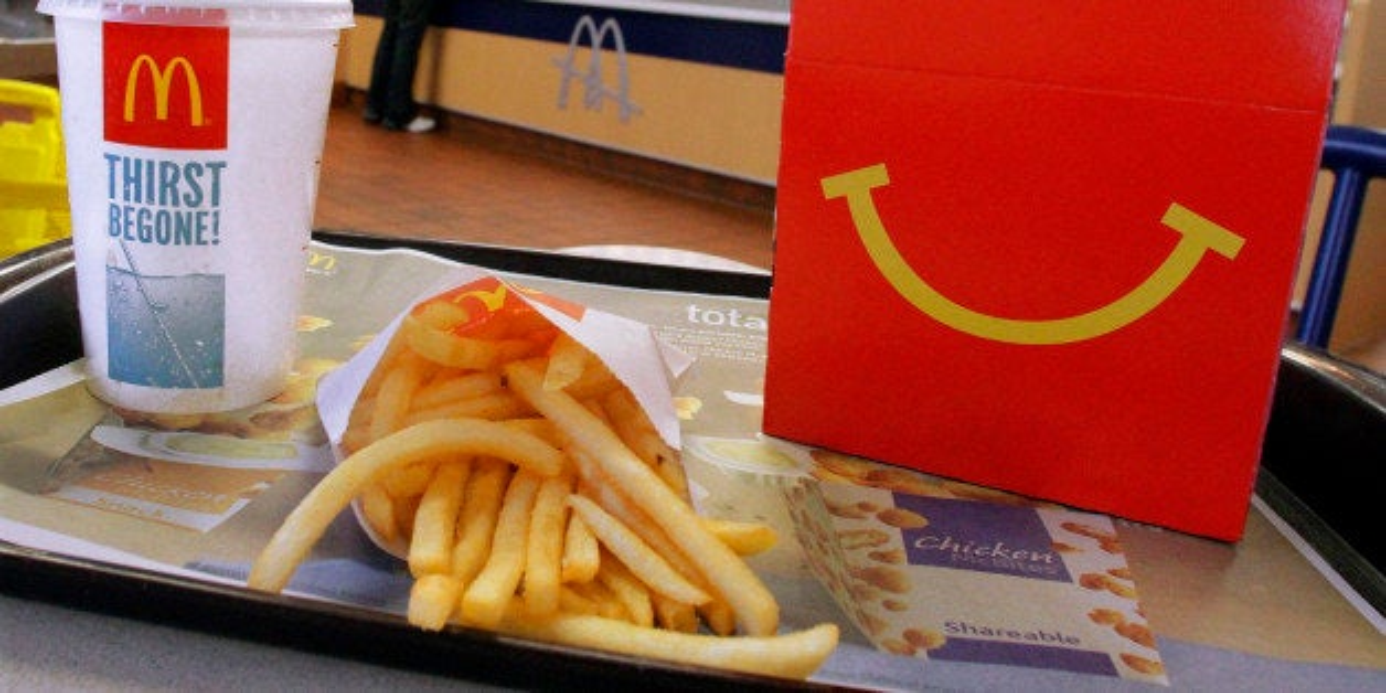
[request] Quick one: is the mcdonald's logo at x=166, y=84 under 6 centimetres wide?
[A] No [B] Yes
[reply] B
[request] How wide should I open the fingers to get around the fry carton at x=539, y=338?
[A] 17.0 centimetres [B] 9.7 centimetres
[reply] B
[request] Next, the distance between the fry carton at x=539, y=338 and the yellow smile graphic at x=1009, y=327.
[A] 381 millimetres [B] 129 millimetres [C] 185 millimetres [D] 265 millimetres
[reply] B
